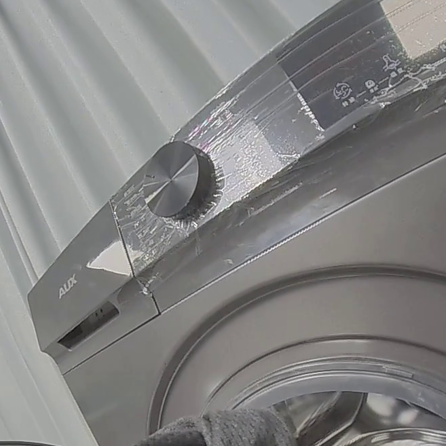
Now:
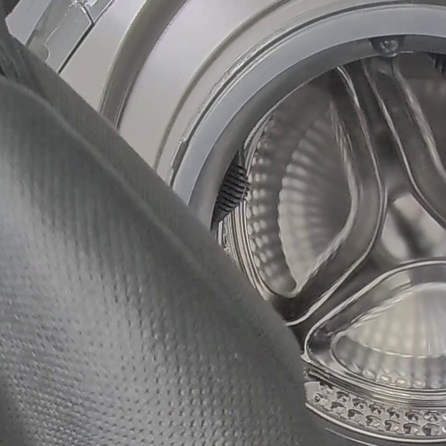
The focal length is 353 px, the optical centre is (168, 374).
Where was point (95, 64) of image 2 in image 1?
[161, 339]
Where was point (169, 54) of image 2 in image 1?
[218, 350]
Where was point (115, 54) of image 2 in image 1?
[177, 339]
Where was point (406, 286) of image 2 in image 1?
[383, 437]
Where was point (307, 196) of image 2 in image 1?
hidden
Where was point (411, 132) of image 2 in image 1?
hidden
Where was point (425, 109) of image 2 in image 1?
hidden
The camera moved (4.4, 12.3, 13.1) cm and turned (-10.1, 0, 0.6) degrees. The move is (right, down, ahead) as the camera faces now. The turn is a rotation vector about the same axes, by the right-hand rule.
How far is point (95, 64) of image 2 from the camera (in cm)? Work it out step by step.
In image 1: (161, 339)
Lens distortion: too large to triangulate
Depth ≈ 19.2 cm
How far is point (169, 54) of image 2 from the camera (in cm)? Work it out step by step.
In image 1: (218, 350)
Lens distortion: too large to triangulate
Depth ≈ 17.3 cm
